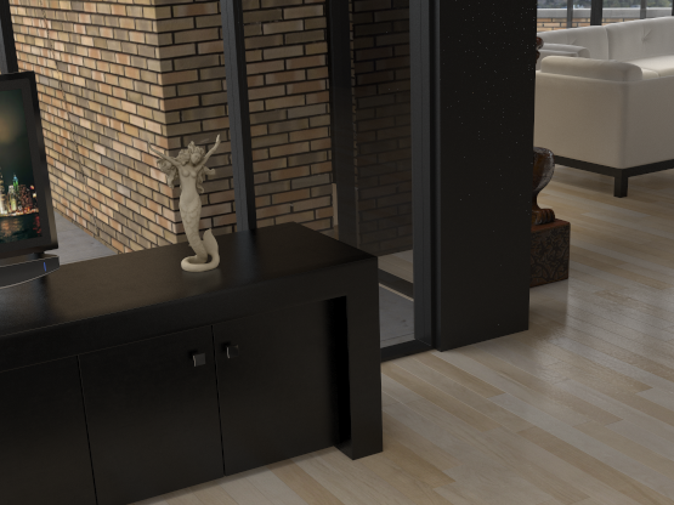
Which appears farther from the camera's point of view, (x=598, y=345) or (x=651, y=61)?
(x=651, y=61)

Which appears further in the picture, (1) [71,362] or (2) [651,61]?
(2) [651,61]

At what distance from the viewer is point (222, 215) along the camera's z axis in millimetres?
4228

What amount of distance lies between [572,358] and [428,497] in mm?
1370

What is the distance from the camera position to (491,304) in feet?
16.0

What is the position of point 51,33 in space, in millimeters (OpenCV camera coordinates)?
(-993, -761, 3739)

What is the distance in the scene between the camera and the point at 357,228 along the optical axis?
4.56 metres

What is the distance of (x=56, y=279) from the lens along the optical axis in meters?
3.58

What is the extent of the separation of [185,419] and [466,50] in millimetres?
1971

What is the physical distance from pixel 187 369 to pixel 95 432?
0.37 m

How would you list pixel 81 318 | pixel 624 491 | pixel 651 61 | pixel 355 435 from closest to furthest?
pixel 81 318 → pixel 624 491 → pixel 355 435 → pixel 651 61

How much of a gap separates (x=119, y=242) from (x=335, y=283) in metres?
0.93

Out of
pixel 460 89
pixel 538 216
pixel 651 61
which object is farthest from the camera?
pixel 651 61

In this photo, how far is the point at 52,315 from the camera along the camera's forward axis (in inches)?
127

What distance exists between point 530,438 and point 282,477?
0.93 meters

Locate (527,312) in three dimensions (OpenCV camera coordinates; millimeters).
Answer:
(872, 281, 5007)

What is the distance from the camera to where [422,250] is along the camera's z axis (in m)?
4.75

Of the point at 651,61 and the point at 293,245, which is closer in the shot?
the point at 293,245

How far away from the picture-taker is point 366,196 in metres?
4.54

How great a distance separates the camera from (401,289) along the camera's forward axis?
4.74 m

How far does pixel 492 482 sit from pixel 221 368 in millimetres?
998

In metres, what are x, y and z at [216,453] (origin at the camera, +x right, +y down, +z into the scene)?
(-0.41, 0.69, 3.63)

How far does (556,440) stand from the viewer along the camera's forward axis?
394 centimetres
